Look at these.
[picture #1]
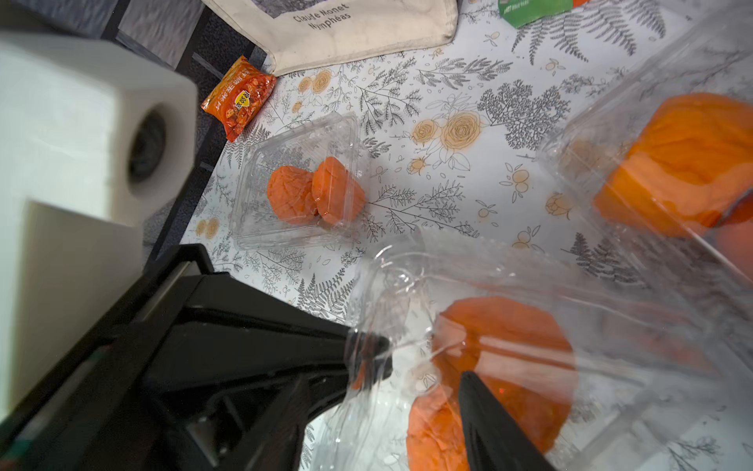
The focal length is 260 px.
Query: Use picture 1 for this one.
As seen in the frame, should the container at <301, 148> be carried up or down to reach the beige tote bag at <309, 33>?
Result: up
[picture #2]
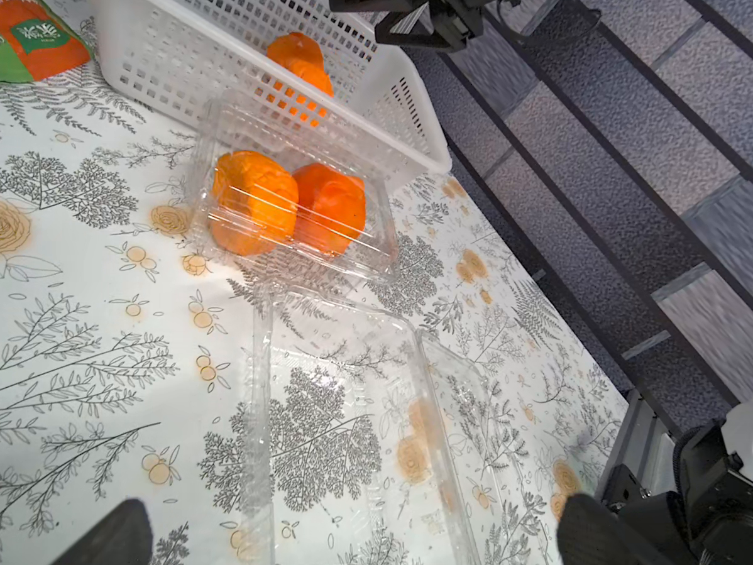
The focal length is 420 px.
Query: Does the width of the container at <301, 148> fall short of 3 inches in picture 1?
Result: no
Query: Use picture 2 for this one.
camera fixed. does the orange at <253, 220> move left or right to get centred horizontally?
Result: right
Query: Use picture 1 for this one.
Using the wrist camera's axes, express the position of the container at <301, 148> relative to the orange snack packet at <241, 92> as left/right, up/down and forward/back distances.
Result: right by 5.2 inches, then down by 4.7 inches, then back by 3.3 inches
